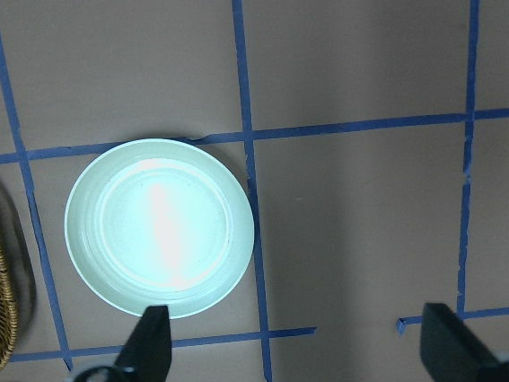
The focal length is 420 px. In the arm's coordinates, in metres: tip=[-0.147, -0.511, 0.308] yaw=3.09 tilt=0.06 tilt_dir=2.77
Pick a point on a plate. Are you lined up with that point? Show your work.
Plate: at (159, 222)
Spot straight below the gripper: (264, 186)
Error right in the picture ≈ -0.115 m
Error up in the picture ≈ -0.035 m
Picture right, in the arm's axes = (cos(yaw), sin(yaw)) = (cos(3.09), sin(3.09)) = (-0.999, 0.052)
Picture up, in the arm's axes = (-sin(yaw), cos(yaw)) = (-0.052, -0.999)
Move = error right * picture right + error up * picture up = -0.115 * (-0.999, 0.052) + (-0.035) * (-0.052, -0.999) = (0.117, 0.029) m
Target = tip + move = (-0.147, -0.511) + (0.117, 0.029) = (-0.030, -0.482) m
Length of the move = sqrt(0.117^2 + 0.029^2) = 0.121 m
Lined up (within 0.02 m)? 0.121 >= 0.02, so no
